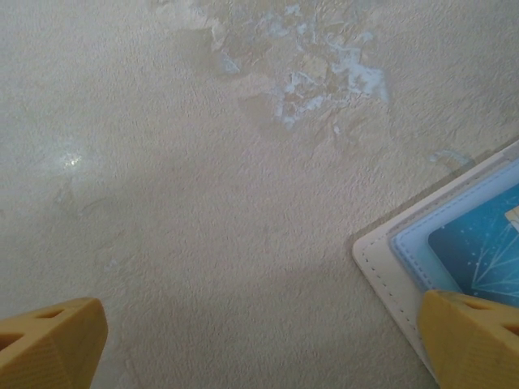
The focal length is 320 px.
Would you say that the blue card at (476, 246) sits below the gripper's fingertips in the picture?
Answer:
No.
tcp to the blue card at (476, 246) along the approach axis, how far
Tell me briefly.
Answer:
Around 0.009 meters forward.
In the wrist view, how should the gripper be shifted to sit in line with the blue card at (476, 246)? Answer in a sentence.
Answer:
Correction is 0.065 meters to the right and 0.016 meters up.
